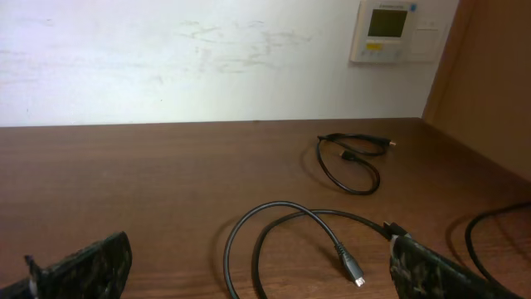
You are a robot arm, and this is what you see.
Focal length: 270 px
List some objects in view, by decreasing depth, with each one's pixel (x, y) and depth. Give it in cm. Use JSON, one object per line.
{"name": "white wall thermostat", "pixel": [384, 29], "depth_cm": 57.7}
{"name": "black cable", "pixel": [476, 261], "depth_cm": 29.8}
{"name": "black cable", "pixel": [255, 276], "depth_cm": 27.9}
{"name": "black cable", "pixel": [228, 281], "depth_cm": 26.7}

